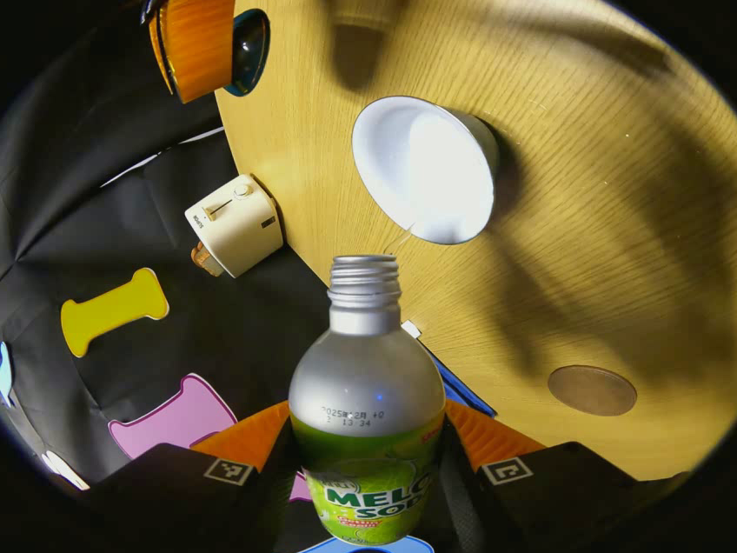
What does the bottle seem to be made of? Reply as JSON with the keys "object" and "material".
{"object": "bottle", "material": "metal"}

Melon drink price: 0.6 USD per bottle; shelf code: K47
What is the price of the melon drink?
0.6 USD per bottle

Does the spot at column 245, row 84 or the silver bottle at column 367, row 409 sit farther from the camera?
spot at column 245, row 84

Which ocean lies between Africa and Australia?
The Indian Ocean lies between Africa and Australia.

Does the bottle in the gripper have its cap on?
No, the cap is off and the threaded neck is showing.

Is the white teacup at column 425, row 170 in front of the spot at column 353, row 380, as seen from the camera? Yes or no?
No.

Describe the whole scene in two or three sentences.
A gripper with orange and black fingers holds a drink bottle with a green label in front of a round, light wood-look table. A white cup or bowl and a small cream toaster-like object are near it. On the left is a black sheet with flat yellow and pink shapes.

